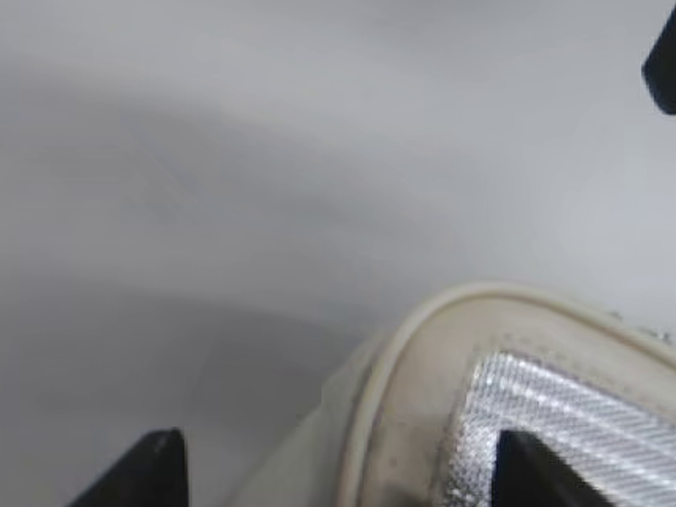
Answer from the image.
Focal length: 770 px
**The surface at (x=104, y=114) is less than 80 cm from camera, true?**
Yep

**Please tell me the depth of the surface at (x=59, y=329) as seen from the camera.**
The surface at (x=59, y=329) has a depth from the camera of 27.9 cm.

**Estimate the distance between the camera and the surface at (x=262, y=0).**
In camera coordinates, the surface at (x=262, y=0) has a depth of 36.5 cm.

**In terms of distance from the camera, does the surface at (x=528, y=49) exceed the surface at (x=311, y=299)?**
Yep

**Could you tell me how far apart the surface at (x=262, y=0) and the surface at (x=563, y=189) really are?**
Going straight from the surface at (x=262, y=0) to the surface at (x=563, y=189) covers 16.4 cm.

